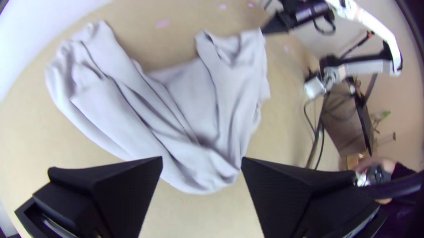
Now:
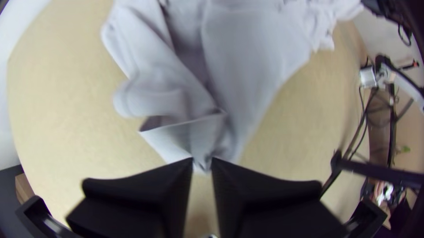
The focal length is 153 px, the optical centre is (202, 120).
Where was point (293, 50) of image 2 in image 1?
[208, 113]
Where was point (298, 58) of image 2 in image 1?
[215, 119]
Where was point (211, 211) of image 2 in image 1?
out of view
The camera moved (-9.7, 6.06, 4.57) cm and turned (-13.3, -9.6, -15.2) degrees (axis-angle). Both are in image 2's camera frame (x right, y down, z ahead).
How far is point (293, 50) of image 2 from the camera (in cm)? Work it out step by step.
Same point in image 1: (208, 113)
Lens distortion: too large to triangulate
Depth by eye ≈ 21.9 cm
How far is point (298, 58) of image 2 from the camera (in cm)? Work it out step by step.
Same point in image 1: (215, 119)
Lens distortion: too large to triangulate
Depth by eye ≈ 22.1 cm
